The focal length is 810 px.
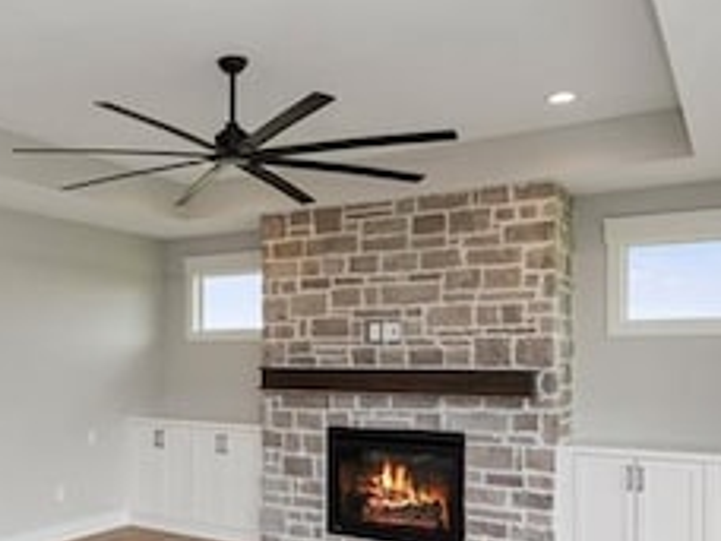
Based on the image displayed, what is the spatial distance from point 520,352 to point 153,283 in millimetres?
3507

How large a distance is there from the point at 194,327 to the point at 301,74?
153 inches

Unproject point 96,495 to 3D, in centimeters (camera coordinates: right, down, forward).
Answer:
(-231, 195, 652)

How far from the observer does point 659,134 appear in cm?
514

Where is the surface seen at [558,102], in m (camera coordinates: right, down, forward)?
(0.99, -0.87, 4.87)

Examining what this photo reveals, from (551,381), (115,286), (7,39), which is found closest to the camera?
(7,39)

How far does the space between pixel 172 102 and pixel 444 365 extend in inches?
105

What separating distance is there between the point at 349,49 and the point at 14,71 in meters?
1.59

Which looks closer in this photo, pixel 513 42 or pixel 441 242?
pixel 513 42

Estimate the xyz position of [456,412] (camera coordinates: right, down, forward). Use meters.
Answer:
(0.59, 1.01, 5.77)

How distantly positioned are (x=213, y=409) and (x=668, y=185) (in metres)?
3.97

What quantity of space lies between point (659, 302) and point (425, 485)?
1.95 m

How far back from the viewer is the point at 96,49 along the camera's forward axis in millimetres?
3557

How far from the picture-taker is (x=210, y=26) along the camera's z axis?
11.2ft

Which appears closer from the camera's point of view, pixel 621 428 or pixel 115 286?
pixel 621 428

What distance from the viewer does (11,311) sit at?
5.80m

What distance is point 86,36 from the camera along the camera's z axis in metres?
3.42

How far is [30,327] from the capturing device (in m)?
5.97

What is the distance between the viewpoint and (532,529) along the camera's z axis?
17.9 ft

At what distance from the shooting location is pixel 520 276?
5.68 meters

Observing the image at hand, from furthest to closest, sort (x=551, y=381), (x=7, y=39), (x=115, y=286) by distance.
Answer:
(x=115, y=286) → (x=551, y=381) → (x=7, y=39)

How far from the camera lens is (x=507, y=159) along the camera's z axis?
554 cm

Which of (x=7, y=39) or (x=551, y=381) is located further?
(x=551, y=381)
